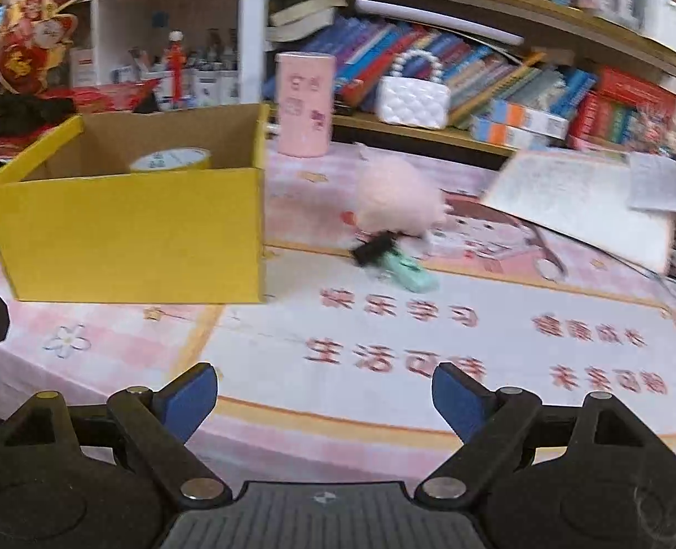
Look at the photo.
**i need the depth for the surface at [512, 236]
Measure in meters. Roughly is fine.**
0.48 m

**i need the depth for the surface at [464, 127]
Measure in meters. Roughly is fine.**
0.73 m

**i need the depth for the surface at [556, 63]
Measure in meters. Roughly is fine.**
0.66 m

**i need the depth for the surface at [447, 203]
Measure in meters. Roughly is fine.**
0.54 m

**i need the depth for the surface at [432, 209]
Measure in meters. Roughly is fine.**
0.42 m

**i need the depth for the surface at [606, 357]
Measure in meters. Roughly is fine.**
0.32 m

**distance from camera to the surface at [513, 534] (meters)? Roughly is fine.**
0.05 m

